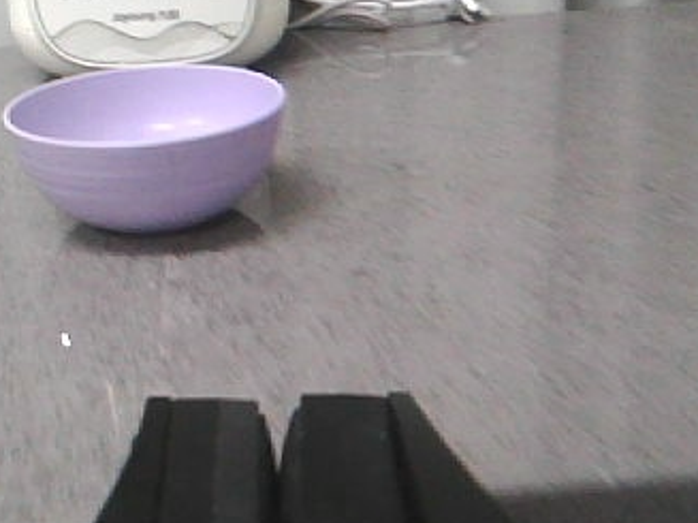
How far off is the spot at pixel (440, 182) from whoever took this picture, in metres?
0.547
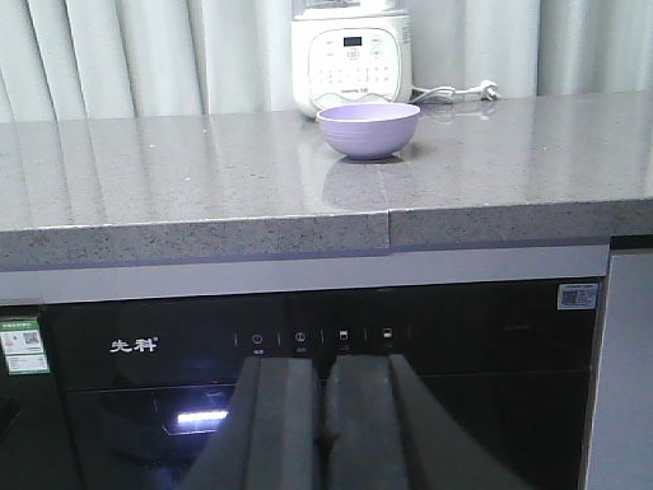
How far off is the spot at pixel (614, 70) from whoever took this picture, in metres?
1.214
